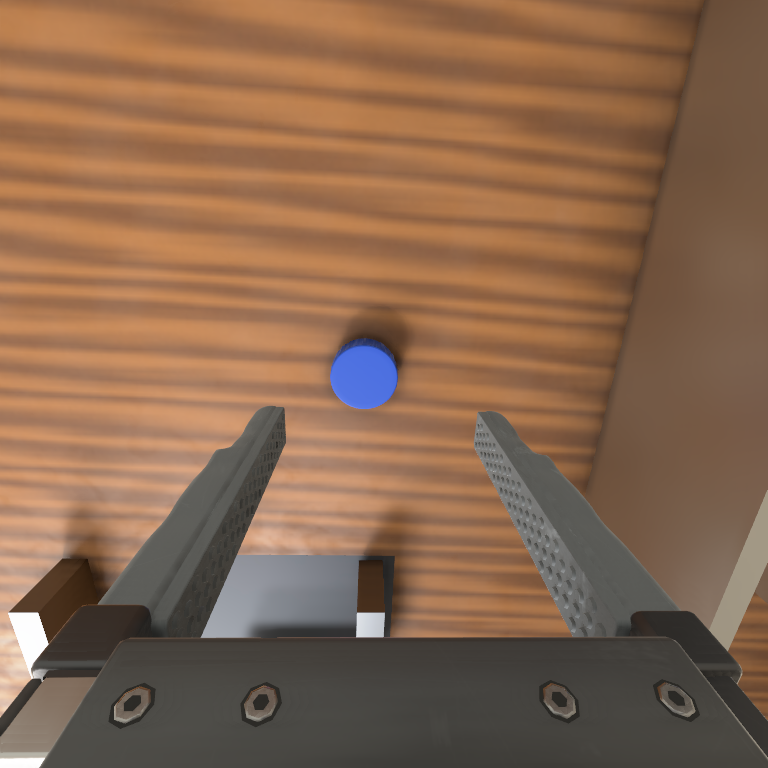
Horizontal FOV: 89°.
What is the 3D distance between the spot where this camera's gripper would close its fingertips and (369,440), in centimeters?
12.6

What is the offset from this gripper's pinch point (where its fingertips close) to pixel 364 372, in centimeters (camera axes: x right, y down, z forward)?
(-1.1, -2.6, 8.5)

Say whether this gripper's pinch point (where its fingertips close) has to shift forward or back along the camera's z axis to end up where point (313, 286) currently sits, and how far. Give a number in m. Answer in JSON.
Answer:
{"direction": "forward", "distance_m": 0.086}

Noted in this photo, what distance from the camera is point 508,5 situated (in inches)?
8.23

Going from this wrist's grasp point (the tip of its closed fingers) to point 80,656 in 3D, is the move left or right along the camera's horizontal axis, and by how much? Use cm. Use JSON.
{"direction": "left", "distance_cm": 4.5}

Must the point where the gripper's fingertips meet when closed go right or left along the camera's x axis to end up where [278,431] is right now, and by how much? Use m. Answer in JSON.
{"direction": "left", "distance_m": 0.040}

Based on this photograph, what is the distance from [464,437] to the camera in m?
0.29

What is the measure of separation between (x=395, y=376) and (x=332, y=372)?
0.04 meters

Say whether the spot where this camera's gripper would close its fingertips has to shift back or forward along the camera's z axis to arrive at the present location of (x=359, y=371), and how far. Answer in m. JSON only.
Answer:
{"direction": "forward", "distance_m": 0.085}

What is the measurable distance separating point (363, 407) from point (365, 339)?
45 mm

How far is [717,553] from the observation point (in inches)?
7.67

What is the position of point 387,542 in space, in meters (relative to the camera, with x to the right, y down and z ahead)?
(0.003, 0.131, 0.321)

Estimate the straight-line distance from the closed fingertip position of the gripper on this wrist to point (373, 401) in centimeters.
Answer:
9.2

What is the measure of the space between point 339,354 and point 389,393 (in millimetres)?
42

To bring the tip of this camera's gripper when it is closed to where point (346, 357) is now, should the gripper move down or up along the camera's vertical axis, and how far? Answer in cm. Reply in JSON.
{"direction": "up", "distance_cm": 3.5}

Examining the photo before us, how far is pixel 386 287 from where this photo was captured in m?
0.26

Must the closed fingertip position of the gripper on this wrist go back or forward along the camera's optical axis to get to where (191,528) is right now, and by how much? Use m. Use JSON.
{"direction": "back", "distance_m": 0.077}

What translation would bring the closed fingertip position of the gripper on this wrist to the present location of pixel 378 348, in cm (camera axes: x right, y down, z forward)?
(-0.2, -4.1, 8.1)

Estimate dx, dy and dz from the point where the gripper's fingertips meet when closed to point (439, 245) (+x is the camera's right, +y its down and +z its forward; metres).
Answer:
(0.036, -0.106, 0.080)

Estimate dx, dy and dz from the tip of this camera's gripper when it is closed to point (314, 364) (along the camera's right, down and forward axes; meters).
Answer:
(-0.047, -0.032, 0.103)
